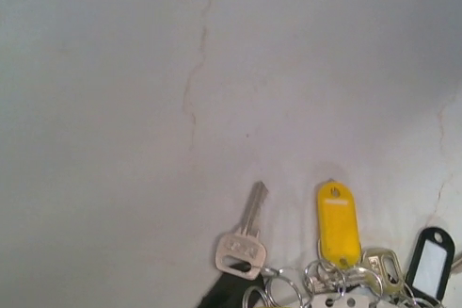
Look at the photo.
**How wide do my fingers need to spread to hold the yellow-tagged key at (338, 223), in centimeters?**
Roughly 2 cm

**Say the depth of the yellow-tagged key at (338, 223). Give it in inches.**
Roughly 8 in

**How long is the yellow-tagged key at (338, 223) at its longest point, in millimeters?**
Roughly 48 mm

